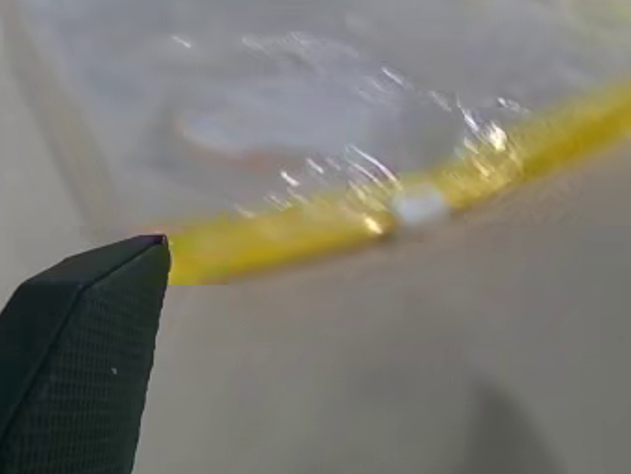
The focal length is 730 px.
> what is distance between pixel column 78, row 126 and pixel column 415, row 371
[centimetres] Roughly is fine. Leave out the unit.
9
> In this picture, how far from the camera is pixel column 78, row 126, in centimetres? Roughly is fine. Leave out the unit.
16
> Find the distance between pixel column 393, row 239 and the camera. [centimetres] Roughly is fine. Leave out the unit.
15
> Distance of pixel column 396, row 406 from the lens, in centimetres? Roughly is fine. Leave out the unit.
12
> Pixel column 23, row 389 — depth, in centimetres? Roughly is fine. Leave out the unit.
6
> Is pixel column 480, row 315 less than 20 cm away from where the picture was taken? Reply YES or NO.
YES
